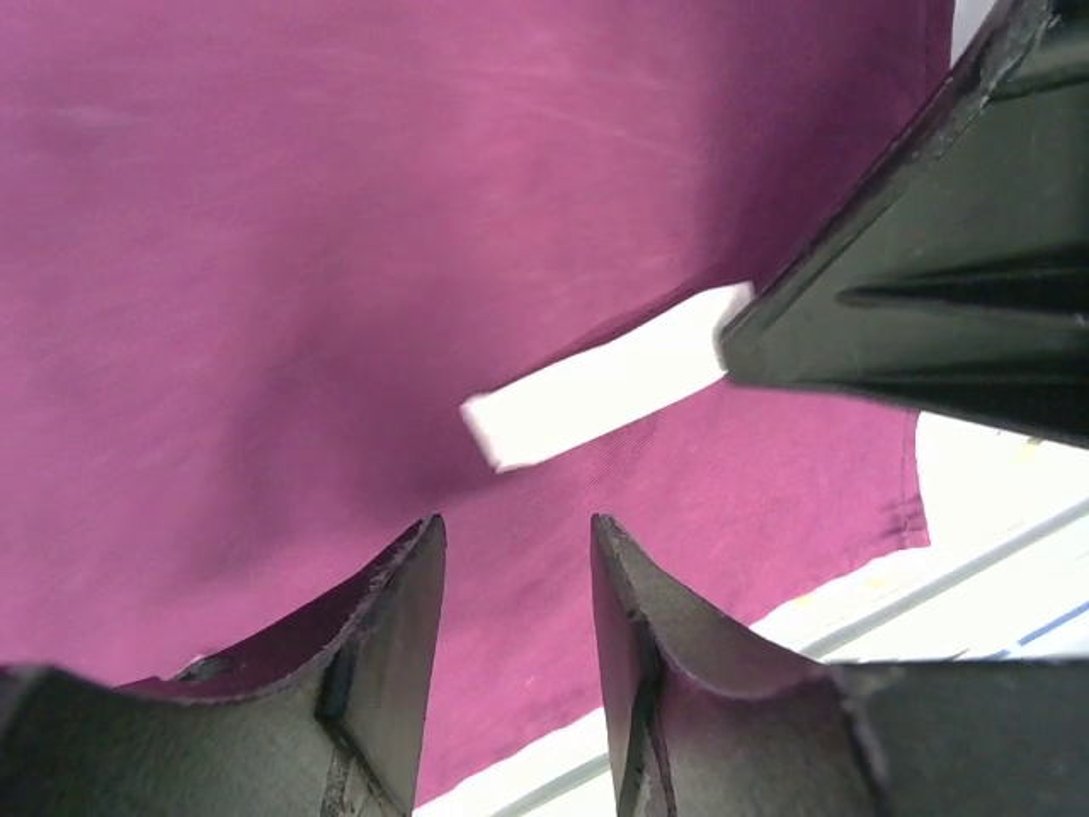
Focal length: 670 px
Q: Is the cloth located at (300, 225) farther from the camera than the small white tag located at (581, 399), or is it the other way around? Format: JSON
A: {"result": "small white tag"}
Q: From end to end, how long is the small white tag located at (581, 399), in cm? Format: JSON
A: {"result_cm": 6.3}
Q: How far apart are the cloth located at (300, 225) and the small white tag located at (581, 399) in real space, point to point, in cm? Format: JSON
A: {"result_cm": 7.2}
